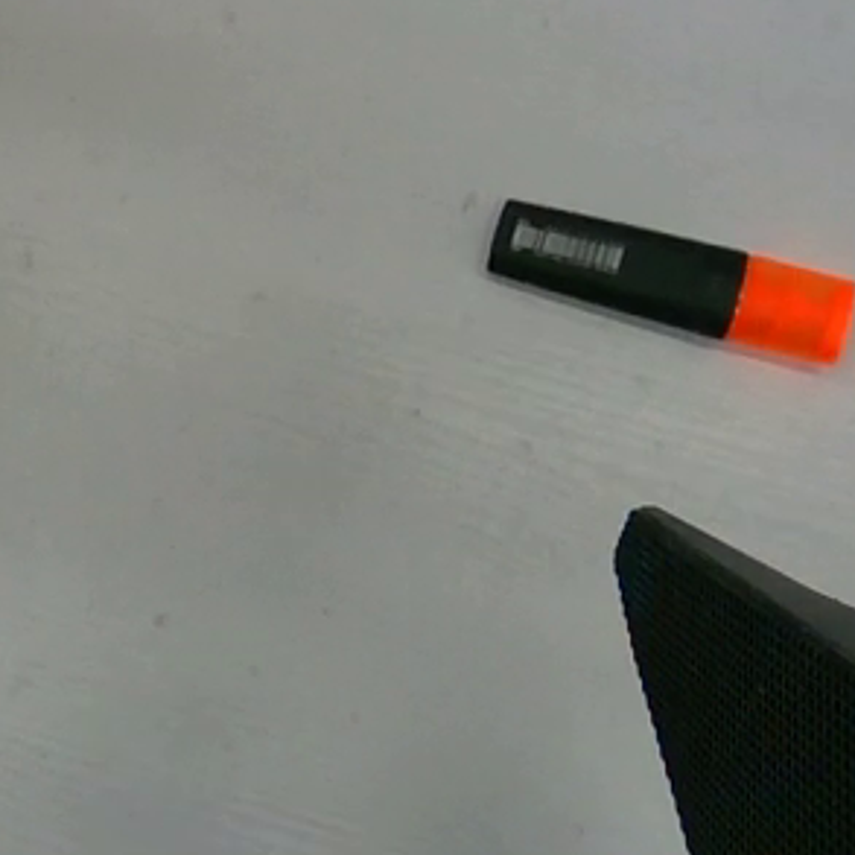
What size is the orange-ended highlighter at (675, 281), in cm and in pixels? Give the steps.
Actual span: about 10.4 cm
Endpoints: (493, 236), (847, 325)
Apparent span = sqrt((847 - 493)^2 + (325 - 236)^2) = 365 px
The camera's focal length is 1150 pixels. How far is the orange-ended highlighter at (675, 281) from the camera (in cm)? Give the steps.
Depth = focal length * actual span / apparent span = 1150 * 10.4 / 365 = 32.8 cm
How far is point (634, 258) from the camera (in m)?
0.34
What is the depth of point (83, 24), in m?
0.39
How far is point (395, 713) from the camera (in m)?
0.34
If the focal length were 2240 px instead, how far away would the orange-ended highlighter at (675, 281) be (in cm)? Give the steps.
Depth = focal length * actual span / apparent span = 2240 * 10.4 / 365 = 63.8 cm
